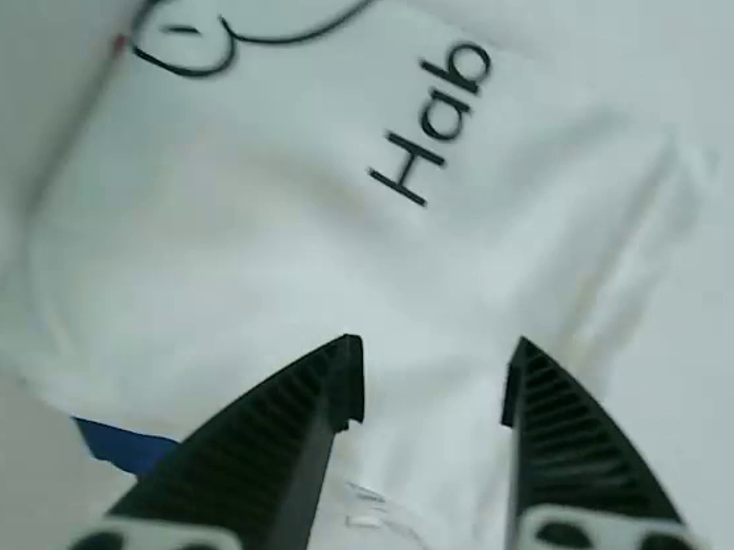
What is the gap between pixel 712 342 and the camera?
0.257 meters

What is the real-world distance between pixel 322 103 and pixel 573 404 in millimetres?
126

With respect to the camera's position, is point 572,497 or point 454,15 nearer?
point 572,497

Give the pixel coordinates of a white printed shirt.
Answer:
(347, 218)

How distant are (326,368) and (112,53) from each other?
0.462 ft

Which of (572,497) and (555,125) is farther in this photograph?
(555,125)

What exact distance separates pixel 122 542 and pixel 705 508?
285 mm

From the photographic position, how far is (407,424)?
0.622 ft

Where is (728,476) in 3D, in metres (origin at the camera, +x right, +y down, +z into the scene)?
(0.169, 0.095, 0.273)

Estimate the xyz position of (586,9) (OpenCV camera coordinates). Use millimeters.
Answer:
(82, -100, 220)

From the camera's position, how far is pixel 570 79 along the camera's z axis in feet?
0.730

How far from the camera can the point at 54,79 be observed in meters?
0.198

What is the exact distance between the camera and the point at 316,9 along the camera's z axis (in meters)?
0.192

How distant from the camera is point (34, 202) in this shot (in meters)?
0.204

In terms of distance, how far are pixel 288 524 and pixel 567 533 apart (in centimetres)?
4.0

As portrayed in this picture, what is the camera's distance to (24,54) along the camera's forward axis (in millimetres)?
196

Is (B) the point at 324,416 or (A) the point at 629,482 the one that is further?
(B) the point at 324,416

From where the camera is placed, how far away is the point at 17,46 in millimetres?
195
